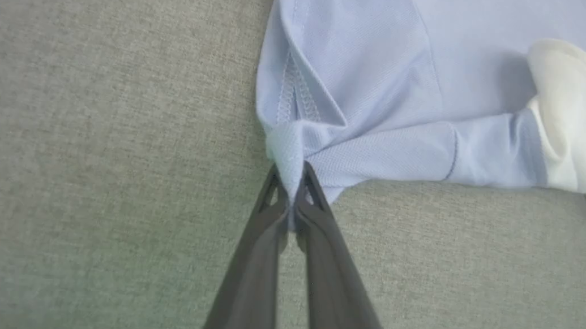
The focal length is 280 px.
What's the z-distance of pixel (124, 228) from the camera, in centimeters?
around 11.0 centimeters

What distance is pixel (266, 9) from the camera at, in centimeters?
around 14.3 centimeters

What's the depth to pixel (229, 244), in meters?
around 0.124 meters

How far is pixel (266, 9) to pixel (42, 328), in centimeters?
around 17.3 centimeters

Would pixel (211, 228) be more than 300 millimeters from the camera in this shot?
nope

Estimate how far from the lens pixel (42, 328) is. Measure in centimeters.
around 9.9 centimeters

